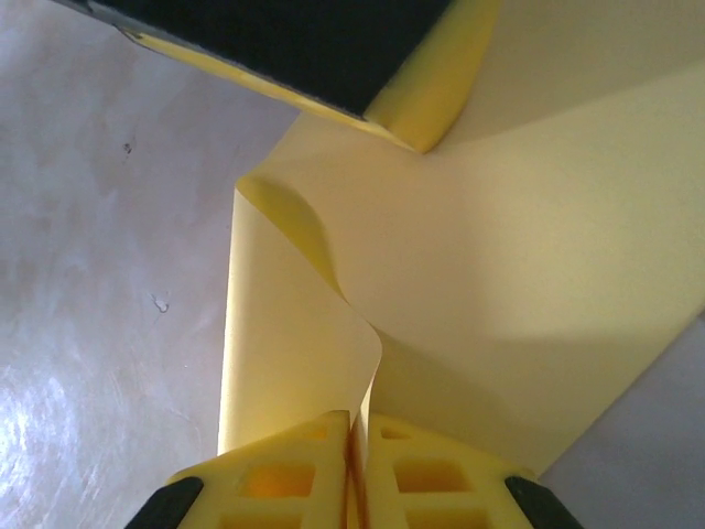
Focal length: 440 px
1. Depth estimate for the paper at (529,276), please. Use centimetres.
8.9 centimeters
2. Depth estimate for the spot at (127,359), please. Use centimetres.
12.7 centimeters
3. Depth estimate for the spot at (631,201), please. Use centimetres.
8.5 centimeters
